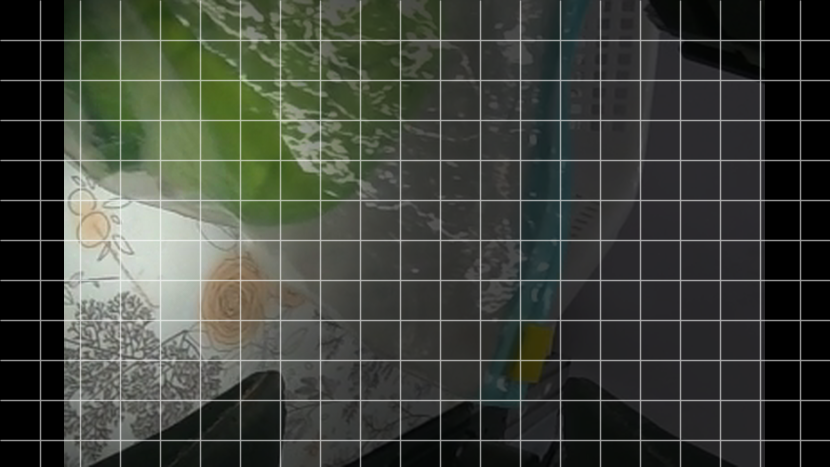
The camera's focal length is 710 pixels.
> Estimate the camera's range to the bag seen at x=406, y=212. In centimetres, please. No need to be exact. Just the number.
14
